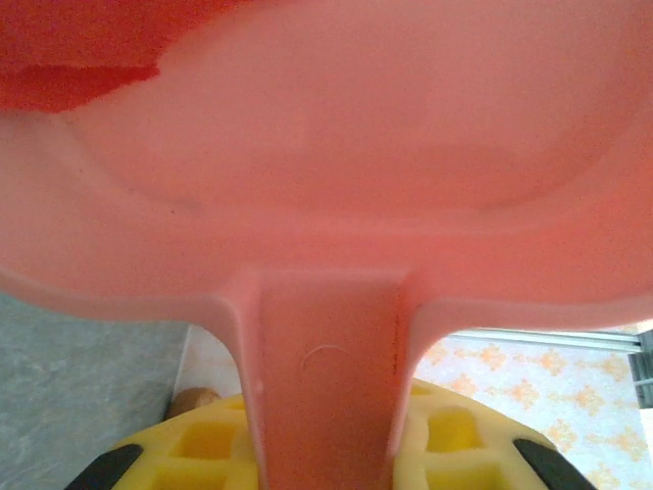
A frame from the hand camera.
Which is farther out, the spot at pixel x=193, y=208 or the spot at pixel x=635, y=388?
The spot at pixel x=635, y=388 is further away.
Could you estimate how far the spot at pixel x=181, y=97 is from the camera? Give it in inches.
That's 3.1 inches.
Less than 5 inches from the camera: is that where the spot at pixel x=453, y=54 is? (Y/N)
Y
